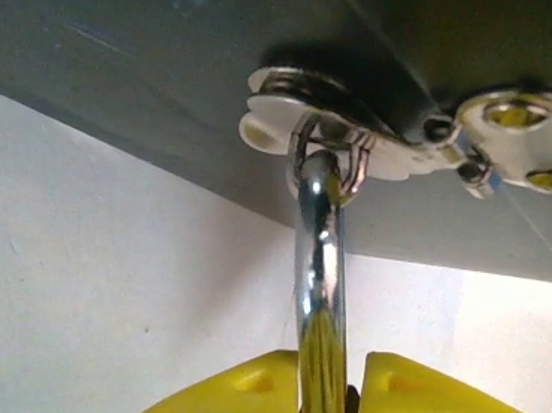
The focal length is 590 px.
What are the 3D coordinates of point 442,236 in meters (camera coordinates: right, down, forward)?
(0.040, 0.007, 0.138)

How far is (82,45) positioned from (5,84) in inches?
0.88

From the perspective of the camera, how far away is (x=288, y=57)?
0.208 ft

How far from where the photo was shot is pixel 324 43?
0.06 metres

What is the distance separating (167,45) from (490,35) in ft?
0.12

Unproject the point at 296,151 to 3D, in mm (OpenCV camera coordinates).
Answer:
(3, -7, 74)

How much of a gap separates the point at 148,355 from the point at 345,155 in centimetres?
6.8

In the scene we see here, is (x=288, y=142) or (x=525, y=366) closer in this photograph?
(x=288, y=142)

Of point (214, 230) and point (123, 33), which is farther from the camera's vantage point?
point (214, 230)

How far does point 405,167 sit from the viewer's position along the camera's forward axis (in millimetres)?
81

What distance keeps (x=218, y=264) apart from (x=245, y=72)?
0.239 ft

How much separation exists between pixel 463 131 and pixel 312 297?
0.03 metres

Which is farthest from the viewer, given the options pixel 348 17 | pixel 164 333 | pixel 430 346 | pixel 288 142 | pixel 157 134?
pixel 430 346

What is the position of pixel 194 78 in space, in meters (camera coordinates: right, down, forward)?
(-0.010, -0.016, 0.074)

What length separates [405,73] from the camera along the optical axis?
60 millimetres

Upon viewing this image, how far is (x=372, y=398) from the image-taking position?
0.08 metres

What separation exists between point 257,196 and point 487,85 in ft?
0.24

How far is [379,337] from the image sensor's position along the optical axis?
8.18 inches

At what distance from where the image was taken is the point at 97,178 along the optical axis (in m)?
0.11

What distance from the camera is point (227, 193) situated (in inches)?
5.09

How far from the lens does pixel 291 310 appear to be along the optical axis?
0.529 feet

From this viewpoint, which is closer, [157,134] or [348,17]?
[348,17]

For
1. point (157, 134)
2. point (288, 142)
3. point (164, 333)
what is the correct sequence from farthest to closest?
point (164, 333), point (157, 134), point (288, 142)
